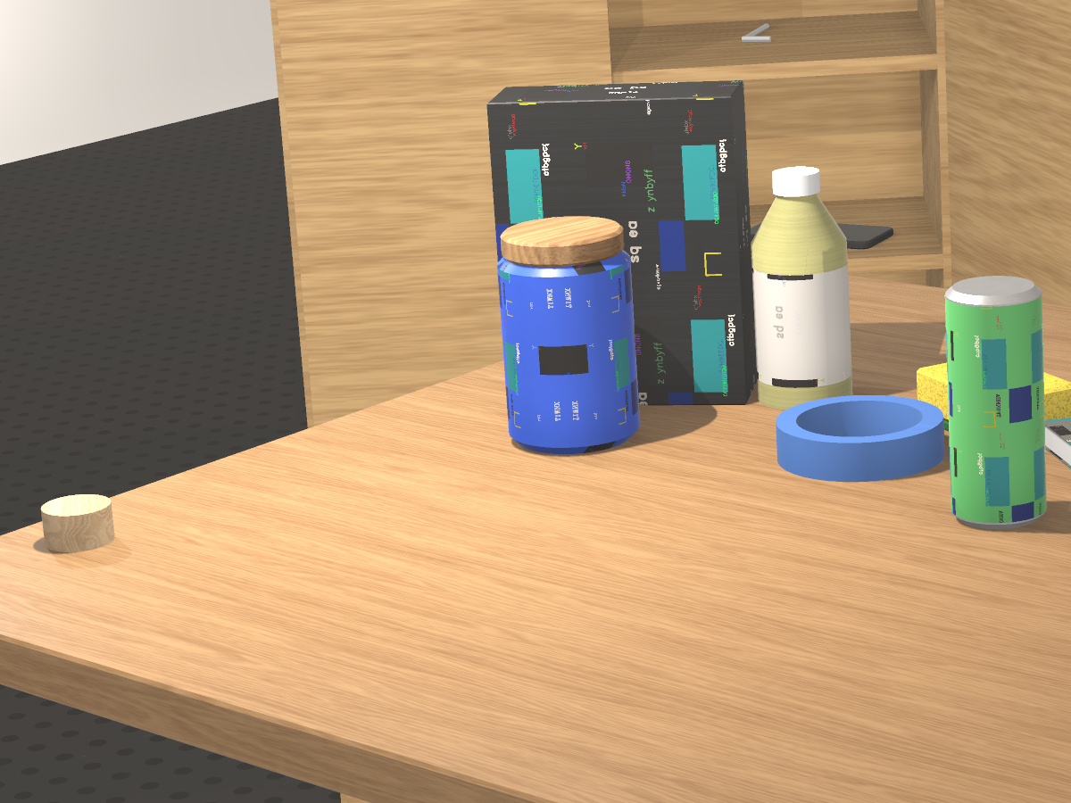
So how far away from us is the cylinder at [78, 523] in this picture? Round it.
Answer:
1.8 m
Pixel [853, 260] and the can at [996, 401]: which of them is farther from the lens?
Answer:
pixel [853, 260]
Along the viewing direction, how far away is the box at [662, 209]? Round it.
Answer:
2.0 m
Could you tell me how far apart pixel [654, 75] and the can at [996, 401] really are? Round it.
Answer:
1.5 m
